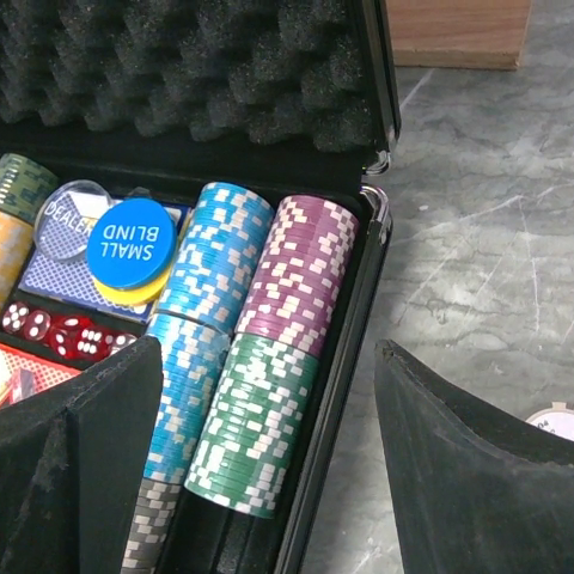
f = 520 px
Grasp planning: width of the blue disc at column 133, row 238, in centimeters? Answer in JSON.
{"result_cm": 4.9}
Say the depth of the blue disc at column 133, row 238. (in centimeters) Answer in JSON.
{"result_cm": 26.5}
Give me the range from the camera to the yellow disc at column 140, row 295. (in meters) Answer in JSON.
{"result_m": 0.260}
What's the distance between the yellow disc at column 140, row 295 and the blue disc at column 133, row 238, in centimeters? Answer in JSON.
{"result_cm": 3.0}
